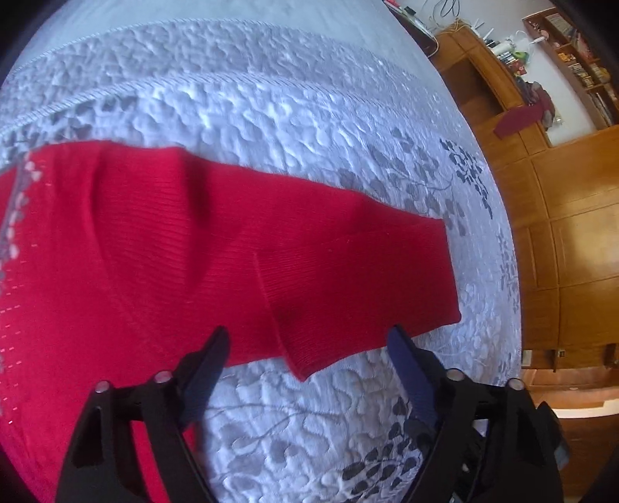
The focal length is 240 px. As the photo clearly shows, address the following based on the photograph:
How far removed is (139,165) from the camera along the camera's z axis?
11.9cm

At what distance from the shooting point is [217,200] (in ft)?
0.462

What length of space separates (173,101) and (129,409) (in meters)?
0.204

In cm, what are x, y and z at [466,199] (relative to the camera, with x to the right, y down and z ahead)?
(23.2, -9.3, 28.3)

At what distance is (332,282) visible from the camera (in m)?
0.160

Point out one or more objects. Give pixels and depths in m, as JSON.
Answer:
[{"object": "sweater", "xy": [116, 252], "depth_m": 0.107}, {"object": "sleeve", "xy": [348, 271], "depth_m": 0.166}]

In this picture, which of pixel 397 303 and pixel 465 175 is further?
pixel 465 175

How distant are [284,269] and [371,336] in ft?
0.263

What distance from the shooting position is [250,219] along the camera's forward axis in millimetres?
149

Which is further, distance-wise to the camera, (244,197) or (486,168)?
(486,168)

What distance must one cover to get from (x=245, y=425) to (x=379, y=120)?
30.8 cm

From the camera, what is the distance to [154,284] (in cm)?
11.6

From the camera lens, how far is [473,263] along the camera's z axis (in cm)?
26.4

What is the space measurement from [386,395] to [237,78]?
1.023 ft

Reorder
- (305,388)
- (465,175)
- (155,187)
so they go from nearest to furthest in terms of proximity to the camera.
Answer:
(155,187) < (305,388) < (465,175)

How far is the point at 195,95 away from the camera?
143 mm

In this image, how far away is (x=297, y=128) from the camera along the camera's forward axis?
0.576 ft

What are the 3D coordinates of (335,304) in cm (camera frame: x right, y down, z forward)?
(1.8, 2.8, 15.8)
